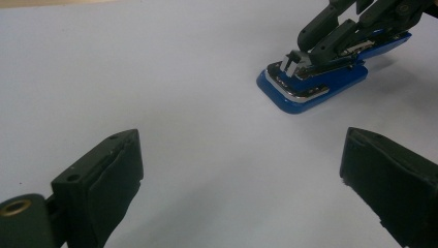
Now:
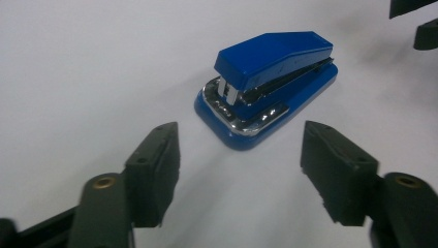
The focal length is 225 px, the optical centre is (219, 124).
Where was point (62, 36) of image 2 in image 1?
[158, 27]
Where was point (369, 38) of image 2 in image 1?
[395, 54]
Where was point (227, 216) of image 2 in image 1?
[283, 151]
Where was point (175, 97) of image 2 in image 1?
[241, 75]
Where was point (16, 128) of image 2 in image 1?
[135, 79]
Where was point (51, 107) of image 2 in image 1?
[156, 70]
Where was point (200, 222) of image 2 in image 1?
[264, 151]
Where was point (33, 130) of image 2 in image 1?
[146, 82]
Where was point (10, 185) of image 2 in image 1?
[137, 110]
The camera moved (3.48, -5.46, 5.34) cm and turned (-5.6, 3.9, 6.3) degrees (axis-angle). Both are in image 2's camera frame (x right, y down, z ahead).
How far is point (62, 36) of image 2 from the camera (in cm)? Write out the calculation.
Match in image 1: (158, 27)
Lens distortion: small
Without the rotation = (158, 27) rotated by (5.6, -3.9, -6.3) degrees = (125, 6)
Shift in x = 125 - 62 = 63 px
Pixels from centre = 125 - 219 = -94 px
Depth = (focal length * move right - pixels from centre * move ahead) / shift = (225 * 3.48 - (-94) * 5.34) / 63 = (783 - (-501.96)) / 63 = 1284.96 / 63 = 20.4 cm
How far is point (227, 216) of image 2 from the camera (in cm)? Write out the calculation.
Match in image 1: (283, 151)
Lens distortion: small
Without the rotation = (283, 151) rotated by (5.6, -3.9, -6.3) degrees = (268, 122)
Shift in y = 122 - 216 = -94 px
Pixels from centre = 122 - 124 = -2 px
Depth = (focal length * move down - pixels from centre * move ahead) / shift = (225 * (-5.46) - (-2) * 5.34) / (-94) = (-1228.5 - (-10.68)) / (-94) = -1217.82 / (-94) = 13.0 cm
